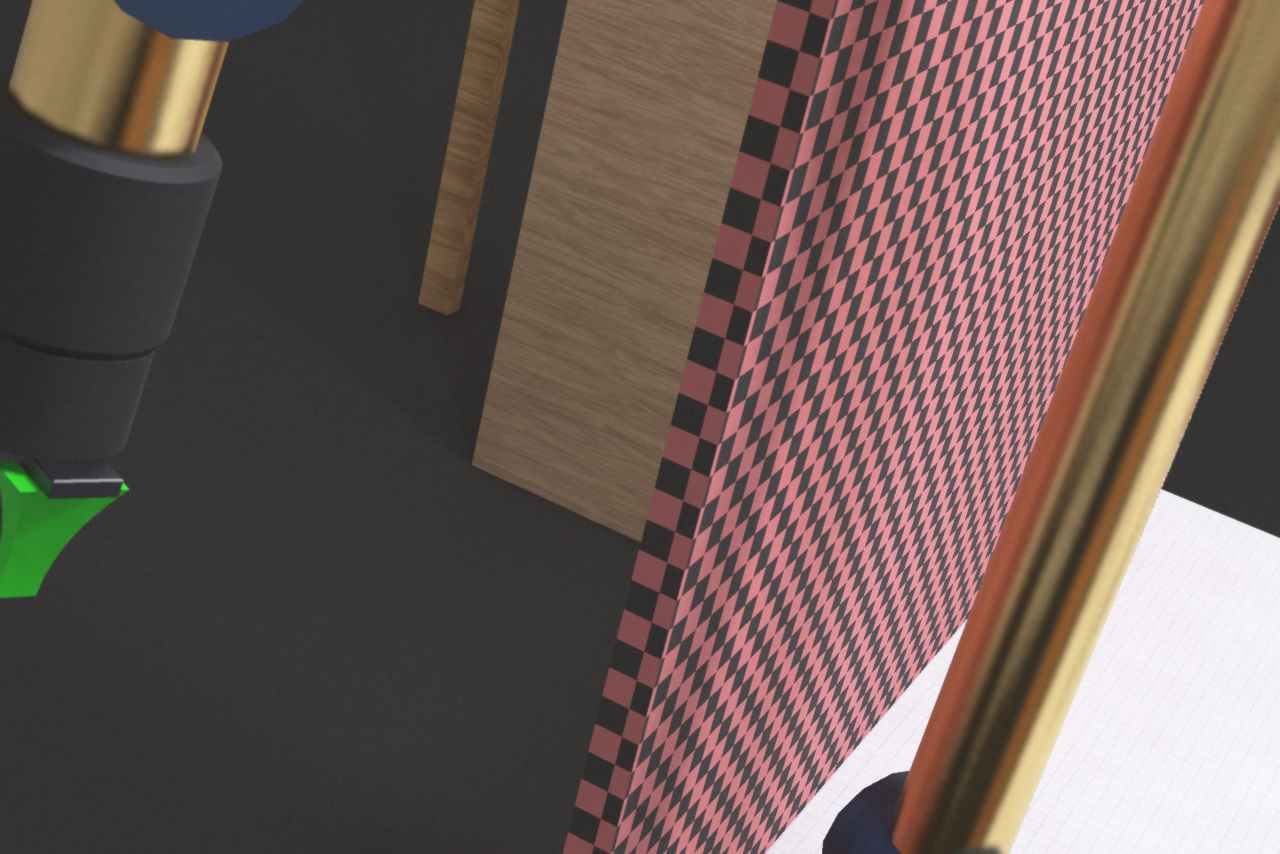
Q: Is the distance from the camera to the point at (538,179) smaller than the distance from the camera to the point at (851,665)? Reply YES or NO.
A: NO
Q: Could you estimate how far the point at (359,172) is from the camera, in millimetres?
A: Somewhere near 3646 mm.
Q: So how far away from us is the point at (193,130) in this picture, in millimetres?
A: Its depth is about 582 mm.
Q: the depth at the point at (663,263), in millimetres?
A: I'd estimate 2597 mm.
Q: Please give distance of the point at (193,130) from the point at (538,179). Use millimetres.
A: Close to 2071 mm.
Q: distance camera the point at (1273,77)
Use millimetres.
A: Roughly 753 mm.
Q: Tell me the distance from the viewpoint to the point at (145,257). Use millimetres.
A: It's 577 mm away.
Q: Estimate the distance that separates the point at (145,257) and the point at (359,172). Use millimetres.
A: I get 3111 mm.
